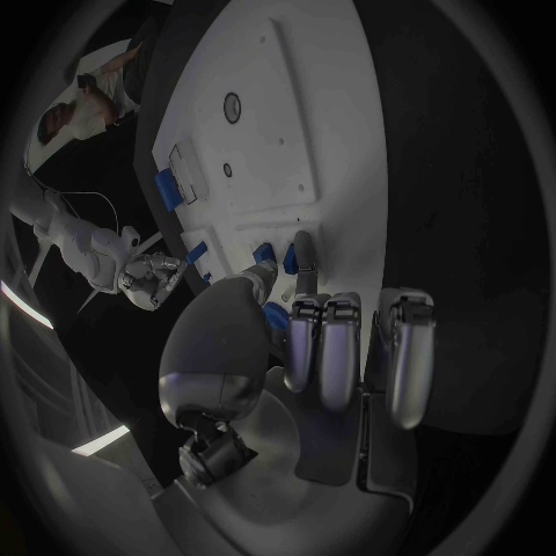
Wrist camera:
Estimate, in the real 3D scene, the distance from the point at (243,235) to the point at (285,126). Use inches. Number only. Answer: 4.5
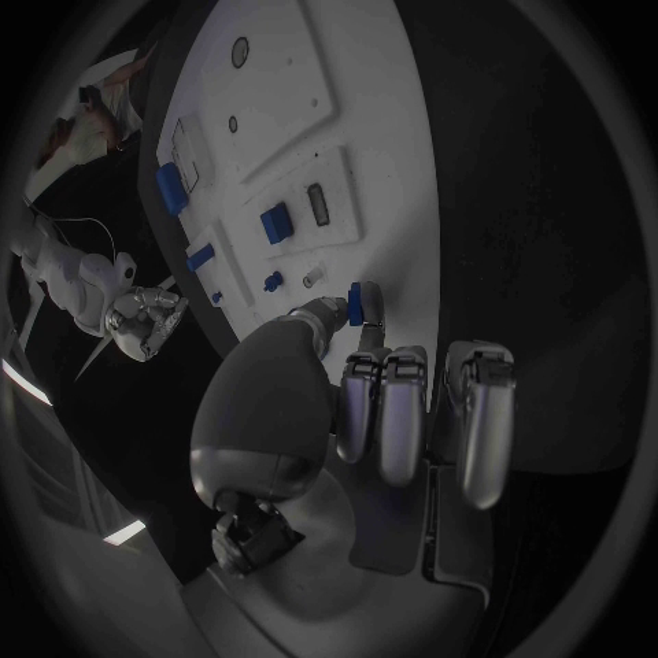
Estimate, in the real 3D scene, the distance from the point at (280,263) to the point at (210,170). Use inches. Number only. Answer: 4.8
